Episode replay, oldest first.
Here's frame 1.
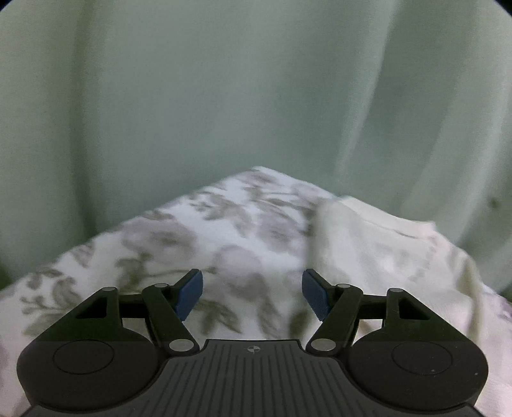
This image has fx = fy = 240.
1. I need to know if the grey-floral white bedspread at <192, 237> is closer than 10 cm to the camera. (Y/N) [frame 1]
N
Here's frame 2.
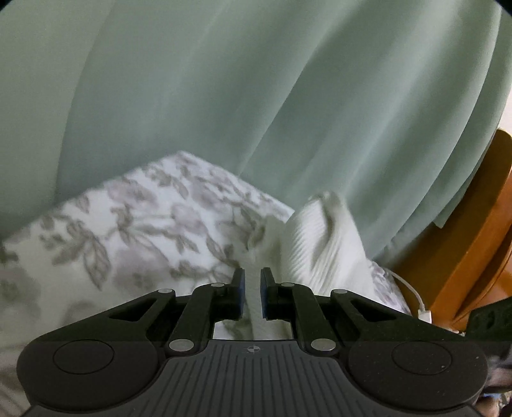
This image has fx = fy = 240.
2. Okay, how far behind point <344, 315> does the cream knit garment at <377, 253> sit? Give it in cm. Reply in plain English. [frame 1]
Relative to the camera, the cream knit garment at <377, 253> is deeper than point <344, 315> by 20.8 cm.
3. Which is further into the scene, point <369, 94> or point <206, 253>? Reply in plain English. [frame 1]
Of point <369, 94> and point <206, 253>, the one sitting further away is point <369, 94>.
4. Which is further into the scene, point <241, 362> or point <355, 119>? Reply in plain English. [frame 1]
Given point <241, 362> and point <355, 119>, the farther one from the lens is point <355, 119>.
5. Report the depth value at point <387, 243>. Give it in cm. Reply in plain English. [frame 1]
Relative to the camera, point <387, 243> sits at a depth of 29.5 cm.
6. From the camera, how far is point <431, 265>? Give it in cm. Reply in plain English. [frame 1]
Along the camera's viewing axis, point <431, 265> is 27.4 cm out.
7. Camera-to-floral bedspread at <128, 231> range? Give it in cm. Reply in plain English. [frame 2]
The camera is separated from the floral bedspread at <128, 231> by 21.6 cm.
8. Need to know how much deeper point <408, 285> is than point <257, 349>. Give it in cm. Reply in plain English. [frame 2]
Depth-wise, point <408, 285> exceeds point <257, 349> by 41.4 cm.
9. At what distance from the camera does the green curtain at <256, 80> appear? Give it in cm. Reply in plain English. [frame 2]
Looking through the camera, the green curtain at <256, 80> is about 43.1 cm away.
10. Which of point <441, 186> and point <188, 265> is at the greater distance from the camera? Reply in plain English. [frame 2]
Given point <441, 186> and point <188, 265>, the farther one from the lens is point <441, 186>.
